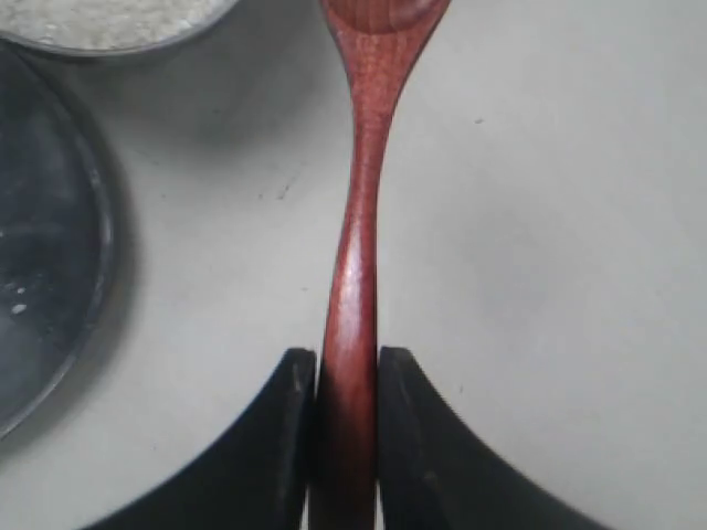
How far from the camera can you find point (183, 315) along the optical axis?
0.259 m

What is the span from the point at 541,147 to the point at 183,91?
196mm

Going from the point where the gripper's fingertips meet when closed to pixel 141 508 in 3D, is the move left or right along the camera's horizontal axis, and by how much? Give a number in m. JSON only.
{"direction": "left", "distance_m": 0.023}

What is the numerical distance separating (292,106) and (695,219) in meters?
0.266

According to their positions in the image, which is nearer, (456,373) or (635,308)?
(456,373)

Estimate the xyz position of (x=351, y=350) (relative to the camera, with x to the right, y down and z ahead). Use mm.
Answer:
(0, 20, 103)

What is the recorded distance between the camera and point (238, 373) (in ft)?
0.879

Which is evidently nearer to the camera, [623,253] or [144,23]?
[144,23]

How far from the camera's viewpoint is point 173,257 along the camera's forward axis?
25.6 centimetres

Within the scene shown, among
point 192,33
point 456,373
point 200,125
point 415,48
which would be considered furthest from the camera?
point 456,373

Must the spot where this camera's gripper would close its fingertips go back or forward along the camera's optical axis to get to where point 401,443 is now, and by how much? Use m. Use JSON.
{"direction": "back", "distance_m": 0.037}

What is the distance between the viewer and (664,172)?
34.0 centimetres

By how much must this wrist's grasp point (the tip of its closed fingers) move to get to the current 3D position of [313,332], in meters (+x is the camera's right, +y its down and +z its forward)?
(-0.019, 0.014, 0.158)

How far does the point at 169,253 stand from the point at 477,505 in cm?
21.7

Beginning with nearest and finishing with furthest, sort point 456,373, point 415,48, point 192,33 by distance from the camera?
1. point 415,48
2. point 192,33
3. point 456,373

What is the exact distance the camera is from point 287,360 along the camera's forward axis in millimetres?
108

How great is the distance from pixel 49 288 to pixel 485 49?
24.7cm

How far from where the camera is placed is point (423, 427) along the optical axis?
0.084 m

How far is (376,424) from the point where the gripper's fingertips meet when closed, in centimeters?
1.8

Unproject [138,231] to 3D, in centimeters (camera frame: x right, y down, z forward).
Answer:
(-9.8, -0.5, 25.1)

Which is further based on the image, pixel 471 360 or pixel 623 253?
pixel 623 253

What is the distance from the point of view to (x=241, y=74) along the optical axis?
26.1cm

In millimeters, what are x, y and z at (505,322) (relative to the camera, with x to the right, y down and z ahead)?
(88, 46, 312)

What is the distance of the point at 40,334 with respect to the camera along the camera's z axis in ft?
0.774

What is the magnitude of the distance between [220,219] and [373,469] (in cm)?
18.3

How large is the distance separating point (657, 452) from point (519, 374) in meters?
0.119

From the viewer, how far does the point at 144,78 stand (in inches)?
9.78
